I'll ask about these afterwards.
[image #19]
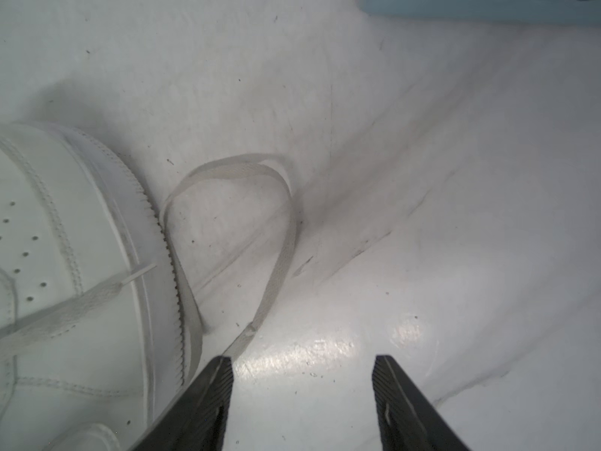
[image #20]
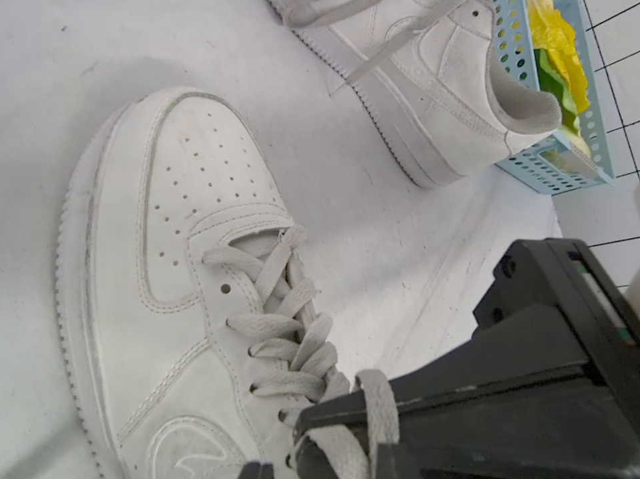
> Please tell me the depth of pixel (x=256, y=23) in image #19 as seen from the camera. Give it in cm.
13.9
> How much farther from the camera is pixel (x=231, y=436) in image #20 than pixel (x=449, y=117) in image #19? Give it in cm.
2.7
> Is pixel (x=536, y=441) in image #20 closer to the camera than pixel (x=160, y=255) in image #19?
Yes
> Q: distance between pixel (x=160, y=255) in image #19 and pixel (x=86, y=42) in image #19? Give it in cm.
12.9
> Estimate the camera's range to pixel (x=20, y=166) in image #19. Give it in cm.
11.8
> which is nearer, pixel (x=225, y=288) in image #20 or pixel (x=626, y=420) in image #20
pixel (x=626, y=420) in image #20
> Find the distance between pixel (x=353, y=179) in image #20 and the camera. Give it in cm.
34.7
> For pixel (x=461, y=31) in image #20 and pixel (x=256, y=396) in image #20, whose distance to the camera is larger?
pixel (x=461, y=31) in image #20
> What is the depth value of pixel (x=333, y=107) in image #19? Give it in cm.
13.7
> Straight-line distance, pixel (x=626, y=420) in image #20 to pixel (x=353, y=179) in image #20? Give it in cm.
25.3
